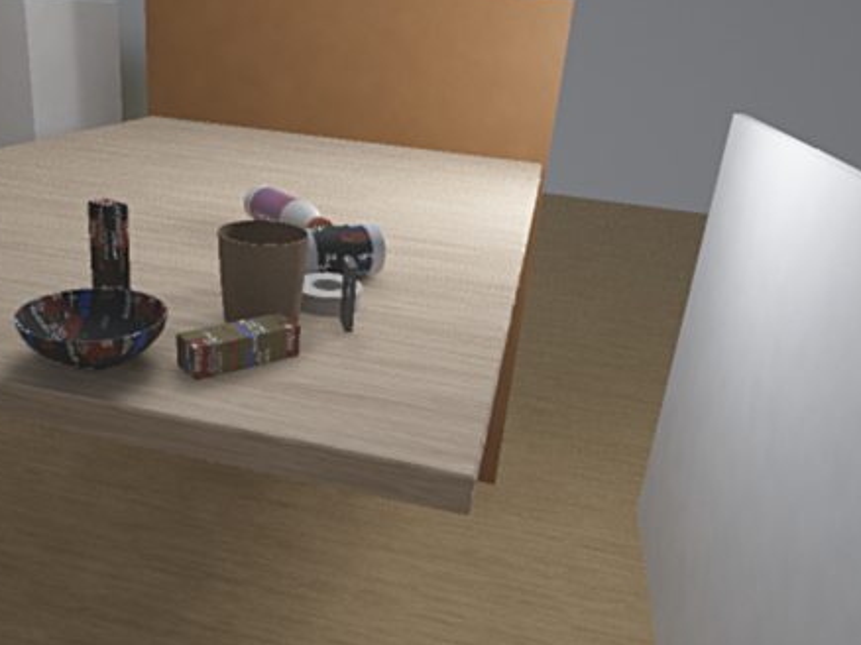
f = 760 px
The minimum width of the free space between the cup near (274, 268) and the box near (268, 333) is 2.0 centimetres.
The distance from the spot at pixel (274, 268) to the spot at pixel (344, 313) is 7.5 centimetres.
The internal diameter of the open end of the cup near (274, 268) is 7.5 centimetres.
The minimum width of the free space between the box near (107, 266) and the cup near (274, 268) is 7.3 centimetres.
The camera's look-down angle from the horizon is 22°.
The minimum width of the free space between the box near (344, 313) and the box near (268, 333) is 6.0 centimetres.
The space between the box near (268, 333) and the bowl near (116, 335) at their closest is 1.0 centimetres.
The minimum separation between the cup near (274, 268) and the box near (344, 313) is 3.1 centimetres.
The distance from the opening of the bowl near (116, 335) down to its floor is 3.5 centimetres.
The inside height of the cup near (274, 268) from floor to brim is 7.6 centimetres.
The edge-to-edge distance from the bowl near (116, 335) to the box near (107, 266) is 2.9 centimetres.
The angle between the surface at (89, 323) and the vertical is 48°.
